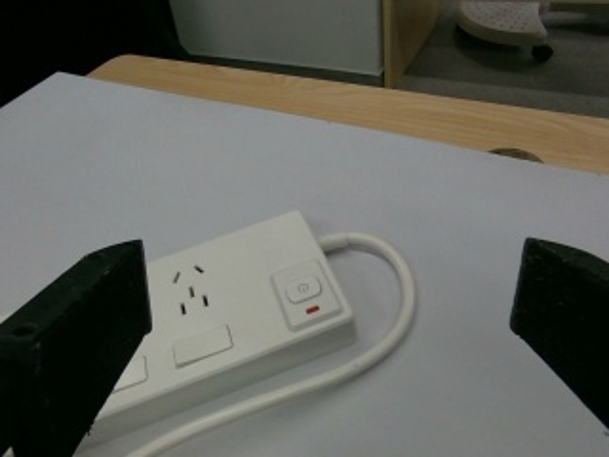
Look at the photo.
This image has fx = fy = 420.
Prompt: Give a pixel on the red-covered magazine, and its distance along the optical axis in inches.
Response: I don't see a red-covered magazine.

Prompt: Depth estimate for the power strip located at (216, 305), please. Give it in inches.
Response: Maybe 8.7 inches.

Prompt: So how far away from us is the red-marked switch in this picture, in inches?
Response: The camera is 8.6 inches from the red-marked switch.

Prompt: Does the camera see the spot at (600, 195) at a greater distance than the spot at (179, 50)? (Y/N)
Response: N

